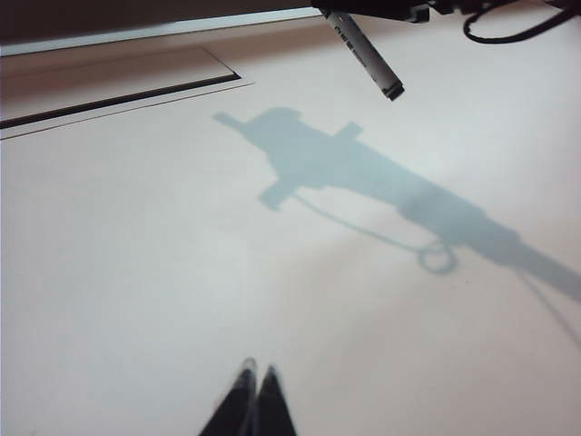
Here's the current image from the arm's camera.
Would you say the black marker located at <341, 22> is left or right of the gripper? Right
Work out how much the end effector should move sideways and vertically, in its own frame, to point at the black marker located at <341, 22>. Right 1.6 in, up 2.3 in
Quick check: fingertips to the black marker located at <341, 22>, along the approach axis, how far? Approximately 11.3 in
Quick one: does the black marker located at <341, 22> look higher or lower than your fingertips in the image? Higher
